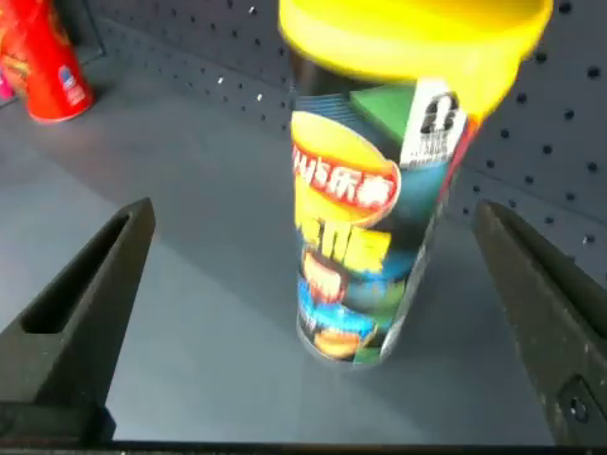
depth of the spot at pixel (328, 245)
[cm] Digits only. 16.5
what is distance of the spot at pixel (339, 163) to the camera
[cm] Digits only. 12.9
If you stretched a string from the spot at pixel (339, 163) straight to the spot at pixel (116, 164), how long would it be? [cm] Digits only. 29.3
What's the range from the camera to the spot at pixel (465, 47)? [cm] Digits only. 9.5
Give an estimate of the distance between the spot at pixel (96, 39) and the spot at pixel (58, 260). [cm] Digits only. 32.1
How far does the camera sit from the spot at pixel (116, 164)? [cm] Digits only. 36.0
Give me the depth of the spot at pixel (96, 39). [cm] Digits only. 48.2
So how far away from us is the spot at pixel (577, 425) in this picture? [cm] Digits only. 8.0
